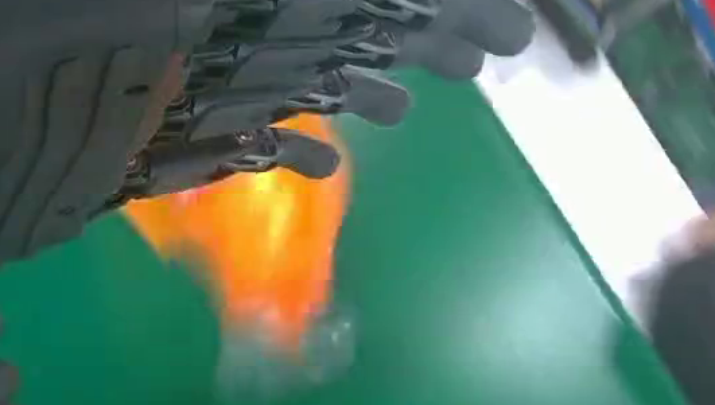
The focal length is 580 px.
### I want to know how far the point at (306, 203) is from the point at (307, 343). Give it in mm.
102mm

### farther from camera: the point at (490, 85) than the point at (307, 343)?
Yep

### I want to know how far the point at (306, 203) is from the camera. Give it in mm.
399mm

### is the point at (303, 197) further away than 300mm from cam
Yep

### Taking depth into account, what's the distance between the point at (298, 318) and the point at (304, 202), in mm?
88mm

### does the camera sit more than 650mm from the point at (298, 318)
Nope

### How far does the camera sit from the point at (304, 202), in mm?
399mm

